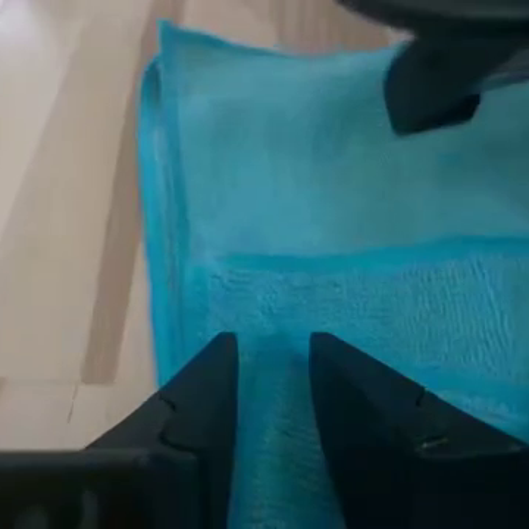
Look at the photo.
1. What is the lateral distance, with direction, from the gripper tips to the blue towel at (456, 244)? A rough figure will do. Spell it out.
right five centimetres
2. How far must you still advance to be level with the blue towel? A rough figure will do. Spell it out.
three centimetres
